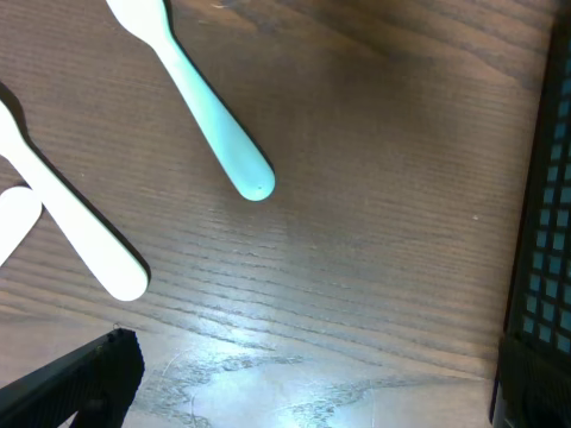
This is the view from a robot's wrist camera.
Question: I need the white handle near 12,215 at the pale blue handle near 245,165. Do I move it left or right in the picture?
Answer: right

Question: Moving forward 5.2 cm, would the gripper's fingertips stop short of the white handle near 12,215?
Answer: Yes.

